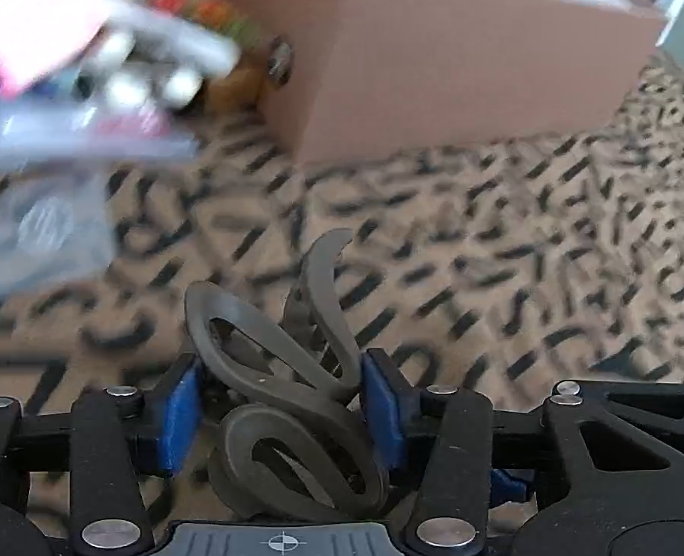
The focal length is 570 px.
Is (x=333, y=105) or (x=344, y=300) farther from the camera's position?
(x=333, y=105)

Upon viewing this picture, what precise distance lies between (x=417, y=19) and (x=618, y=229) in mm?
208

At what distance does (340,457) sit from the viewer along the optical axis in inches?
5.52

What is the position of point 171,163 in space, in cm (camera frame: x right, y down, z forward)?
(-8.1, -5.5, 26.1)

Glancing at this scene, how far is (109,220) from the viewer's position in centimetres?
23.4

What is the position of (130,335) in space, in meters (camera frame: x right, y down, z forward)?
(-0.078, 0.023, 0.201)

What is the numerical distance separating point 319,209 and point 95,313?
0.121 m

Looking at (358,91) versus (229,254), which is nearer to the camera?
(229,254)

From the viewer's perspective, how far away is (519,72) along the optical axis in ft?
1.050

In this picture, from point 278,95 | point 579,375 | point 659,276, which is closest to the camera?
point 579,375

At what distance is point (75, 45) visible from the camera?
8.14 inches

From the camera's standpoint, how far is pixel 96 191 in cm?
23.7

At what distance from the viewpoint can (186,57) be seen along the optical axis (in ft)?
0.796

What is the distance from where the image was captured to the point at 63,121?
0.221 metres

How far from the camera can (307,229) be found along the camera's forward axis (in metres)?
0.266

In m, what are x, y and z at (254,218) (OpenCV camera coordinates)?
(-0.040, -0.027, 0.256)

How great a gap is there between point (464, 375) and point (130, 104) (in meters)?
0.189

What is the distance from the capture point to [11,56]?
0.198 metres

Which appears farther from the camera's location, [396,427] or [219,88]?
[219,88]

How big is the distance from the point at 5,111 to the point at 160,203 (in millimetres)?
83

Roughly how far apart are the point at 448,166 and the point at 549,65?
0.095m

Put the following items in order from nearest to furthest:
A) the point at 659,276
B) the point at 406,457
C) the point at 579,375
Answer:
1. the point at 406,457
2. the point at 579,375
3. the point at 659,276
